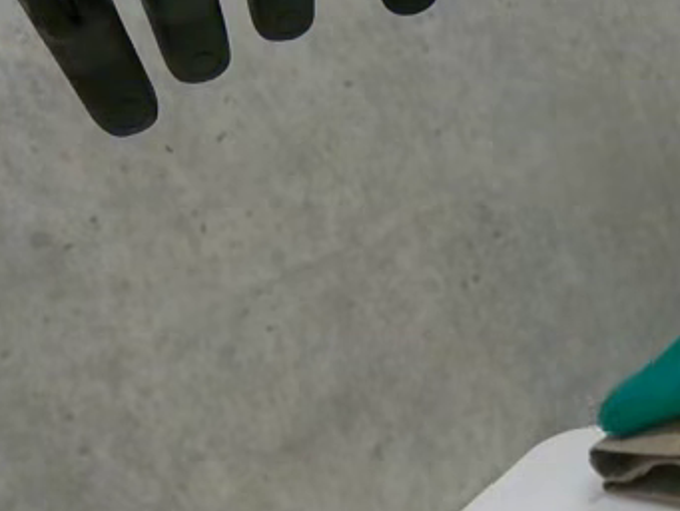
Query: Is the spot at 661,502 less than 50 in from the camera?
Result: yes
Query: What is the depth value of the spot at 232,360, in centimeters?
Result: 70.1 cm from the camera.
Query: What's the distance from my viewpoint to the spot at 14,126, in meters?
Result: 0.649 m.
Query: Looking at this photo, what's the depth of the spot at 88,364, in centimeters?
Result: Estimated at 62.9 cm.
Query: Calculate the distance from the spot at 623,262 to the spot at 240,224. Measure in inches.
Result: 24.5 in or so.
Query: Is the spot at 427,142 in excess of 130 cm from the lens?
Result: no
